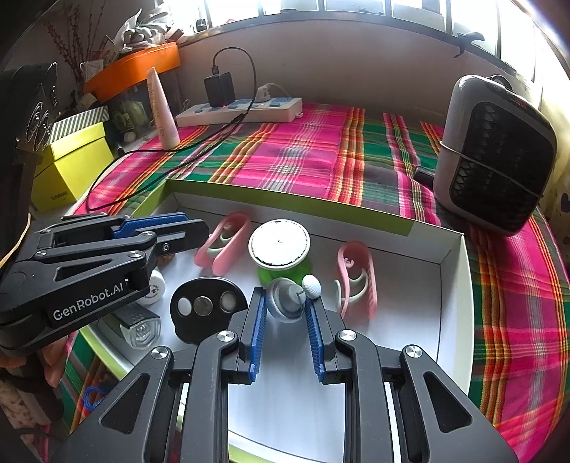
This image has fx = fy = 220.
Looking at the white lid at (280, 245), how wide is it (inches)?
1.3 in.

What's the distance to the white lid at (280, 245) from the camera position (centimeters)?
11.9 cm.

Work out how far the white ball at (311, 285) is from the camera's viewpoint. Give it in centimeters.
10.5 cm.

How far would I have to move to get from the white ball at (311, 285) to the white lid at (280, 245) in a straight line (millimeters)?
28 mm.

